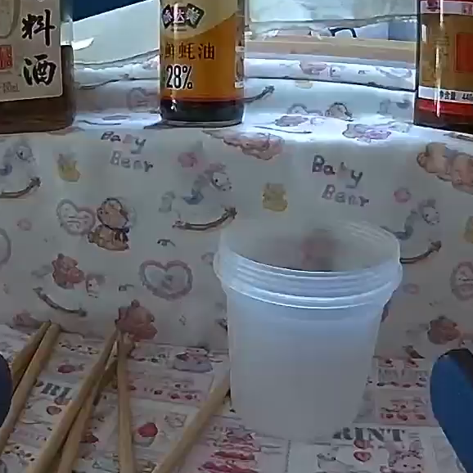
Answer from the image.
- Set the gripper width for the cup: how wide is it? A rough figure will do.
- Just about 76 millimeters.
- depth check: the red-capped bottle at [461, 3] vs the cup, which is farther
- The red-capped bottle is the farther one.
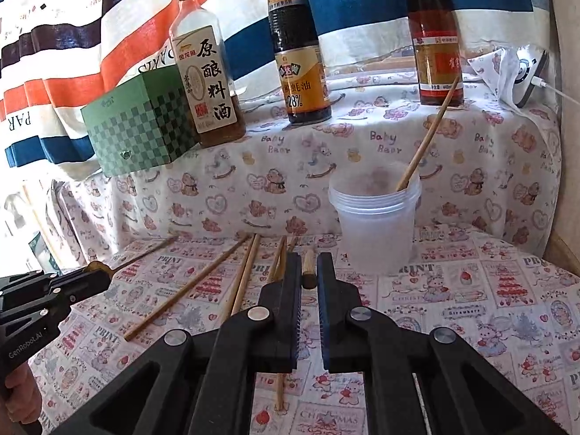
- Set the gripper width for the translucent plastic cup: how wide is it? A rough figure will do.
- Just about 76 millimeters.
- depth check: the translucent plastic cup vs the bear-print cloth at [490, 168], which is farther
- The bear-print cloth is the farther one.
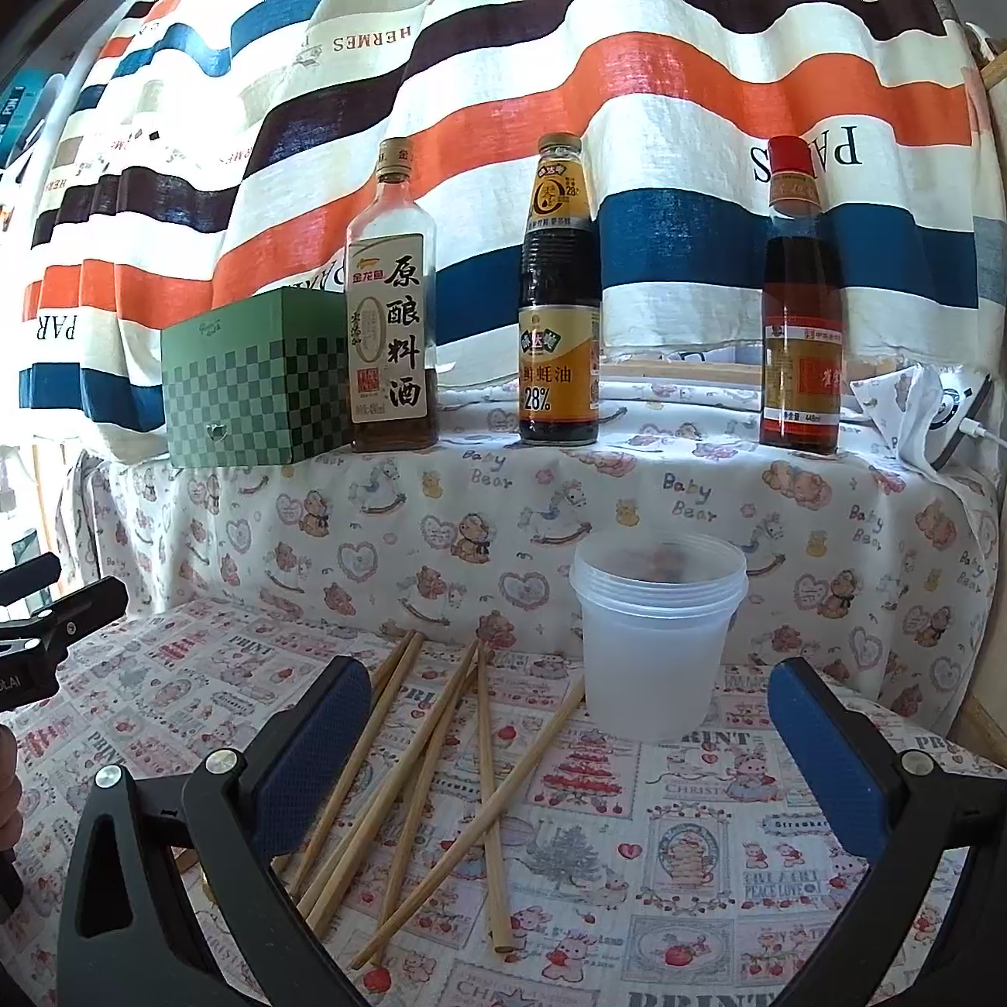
- depth check: the red-capped bottle vs the translucent plastic cup, which is farther
- The red-capped bottle is the farther one.
